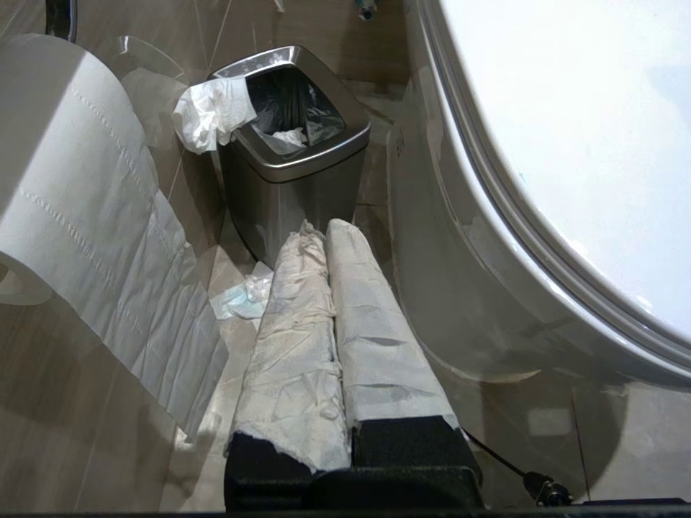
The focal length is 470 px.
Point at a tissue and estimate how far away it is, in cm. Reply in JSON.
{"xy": [215, 110], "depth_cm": 62.4}
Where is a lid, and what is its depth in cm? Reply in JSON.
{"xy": [596, 81], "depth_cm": 40.4}
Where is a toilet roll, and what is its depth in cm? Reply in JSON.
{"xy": [29, 185], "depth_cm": 17.8}
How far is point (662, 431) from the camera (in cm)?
69.3
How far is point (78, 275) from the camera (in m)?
0.212
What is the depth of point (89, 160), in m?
0.207
